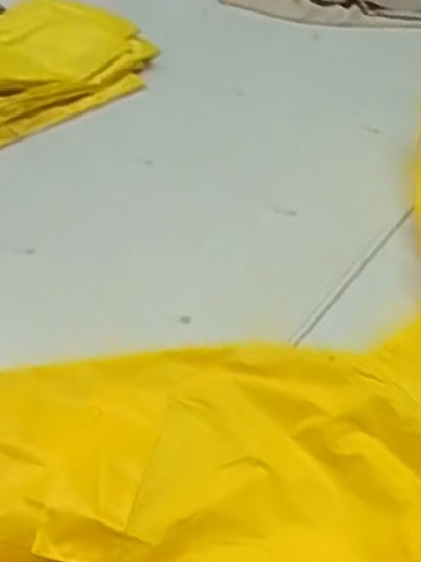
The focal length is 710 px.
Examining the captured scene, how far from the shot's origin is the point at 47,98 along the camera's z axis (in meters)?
1.171

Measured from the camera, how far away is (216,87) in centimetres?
116.2

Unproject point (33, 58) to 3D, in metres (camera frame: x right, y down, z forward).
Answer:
(-0.297, -0.371, 1.319)

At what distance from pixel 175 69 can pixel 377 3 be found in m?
0.422

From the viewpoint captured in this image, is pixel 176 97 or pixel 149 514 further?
pixel 176 97

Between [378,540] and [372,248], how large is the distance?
398 mm

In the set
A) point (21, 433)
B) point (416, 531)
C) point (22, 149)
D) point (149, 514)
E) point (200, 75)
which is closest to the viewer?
point (416, 531)

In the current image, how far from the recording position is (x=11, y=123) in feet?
3.694

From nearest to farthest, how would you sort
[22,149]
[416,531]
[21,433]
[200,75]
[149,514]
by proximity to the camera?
[416,531], [149,514], [21,433], [22,149], [200,75]

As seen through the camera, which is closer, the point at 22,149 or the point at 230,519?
the point at 230,519

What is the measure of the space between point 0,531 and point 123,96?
2.600 feet

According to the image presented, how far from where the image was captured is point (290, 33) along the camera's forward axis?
4.048ft

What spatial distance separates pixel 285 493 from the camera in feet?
1.914

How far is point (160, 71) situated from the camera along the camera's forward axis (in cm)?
122.5

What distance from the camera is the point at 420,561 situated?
1.647 feet

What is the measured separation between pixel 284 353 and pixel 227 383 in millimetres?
65

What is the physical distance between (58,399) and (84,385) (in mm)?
28

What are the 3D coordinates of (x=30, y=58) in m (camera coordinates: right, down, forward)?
(-0.301, -0.370, 1.315)

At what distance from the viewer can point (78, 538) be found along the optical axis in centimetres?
56.5

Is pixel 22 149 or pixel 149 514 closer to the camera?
pixel 149 514

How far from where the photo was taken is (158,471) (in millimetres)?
607

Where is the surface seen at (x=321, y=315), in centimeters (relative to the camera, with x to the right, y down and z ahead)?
(12.0, 3.8, 76.8)

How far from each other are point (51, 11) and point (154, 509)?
1058 millimetres
